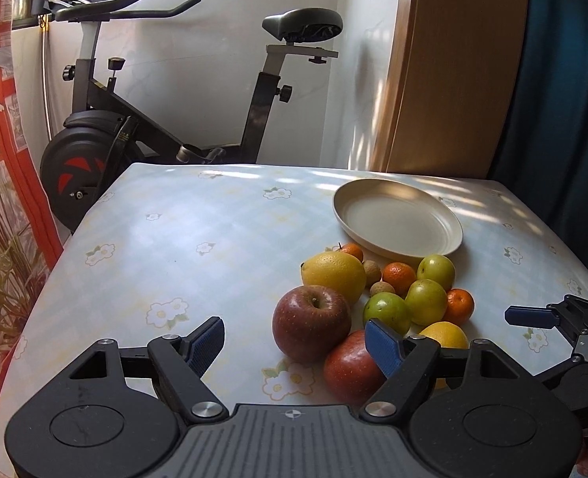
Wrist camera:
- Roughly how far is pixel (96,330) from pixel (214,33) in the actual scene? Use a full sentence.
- Pixel (96,330) and pixel (214,33) sit about 1.033 metres from each other.
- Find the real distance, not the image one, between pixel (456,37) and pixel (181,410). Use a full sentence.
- Measured point to point, pixel (456,37) and pixel (181,410) are 0.679 metres apart.
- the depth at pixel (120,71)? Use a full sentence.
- The camera is separated from pixel (120,71) by 0.853 metres.
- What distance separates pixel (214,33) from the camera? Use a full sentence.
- Pixel (214,33) appears at a camera distance of 0.846 metres.
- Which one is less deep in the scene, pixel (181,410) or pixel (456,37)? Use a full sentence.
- Of pixel (181,410) and pixel (456,37), the shallower in depth is pixel (181,410).
